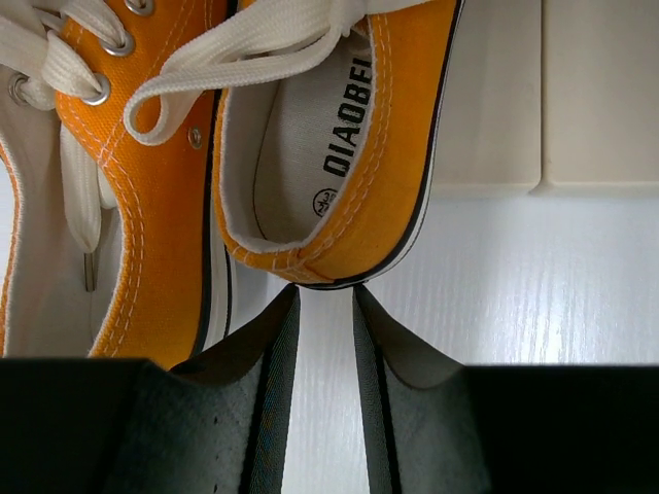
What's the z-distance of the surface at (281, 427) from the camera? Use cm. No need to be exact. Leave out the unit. 10
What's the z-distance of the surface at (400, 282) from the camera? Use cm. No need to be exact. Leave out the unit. 19
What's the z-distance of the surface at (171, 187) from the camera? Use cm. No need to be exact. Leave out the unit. 13
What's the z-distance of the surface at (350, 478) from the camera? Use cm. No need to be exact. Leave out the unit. 20
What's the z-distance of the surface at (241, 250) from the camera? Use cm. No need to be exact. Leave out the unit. 10
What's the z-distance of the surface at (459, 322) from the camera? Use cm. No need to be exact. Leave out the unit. 19
